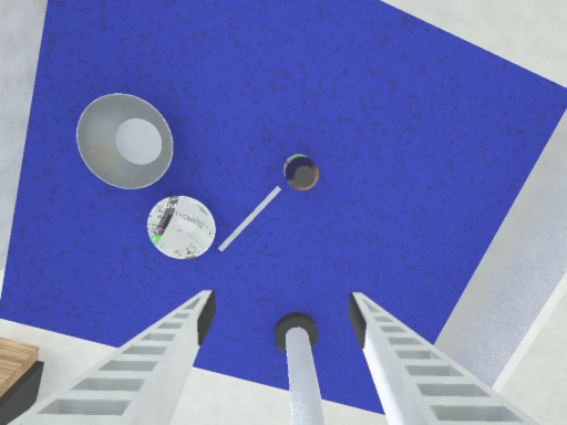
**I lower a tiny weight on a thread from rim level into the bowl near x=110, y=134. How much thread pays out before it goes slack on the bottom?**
5.1 cm

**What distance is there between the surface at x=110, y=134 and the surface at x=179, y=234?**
20.3 cm

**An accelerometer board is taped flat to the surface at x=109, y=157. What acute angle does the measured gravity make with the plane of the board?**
39 degrees

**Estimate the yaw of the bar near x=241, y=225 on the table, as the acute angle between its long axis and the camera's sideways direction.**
46 degrees

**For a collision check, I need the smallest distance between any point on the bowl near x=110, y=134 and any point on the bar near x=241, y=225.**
16.0 cm

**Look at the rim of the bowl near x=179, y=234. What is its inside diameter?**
10.8 cm

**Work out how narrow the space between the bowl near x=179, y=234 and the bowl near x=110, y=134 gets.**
3.5 cm

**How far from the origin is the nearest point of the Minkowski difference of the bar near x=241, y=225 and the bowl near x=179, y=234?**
3.3 cm

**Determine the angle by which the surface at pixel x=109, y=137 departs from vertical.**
43 degrees

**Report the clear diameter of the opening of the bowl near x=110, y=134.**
14.0 cm

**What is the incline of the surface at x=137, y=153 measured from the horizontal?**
0 degrees

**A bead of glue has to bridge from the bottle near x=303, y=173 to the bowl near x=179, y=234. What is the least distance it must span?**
14.3 cm

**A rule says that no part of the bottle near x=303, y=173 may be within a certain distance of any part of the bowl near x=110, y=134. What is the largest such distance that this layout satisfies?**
17.8 cm

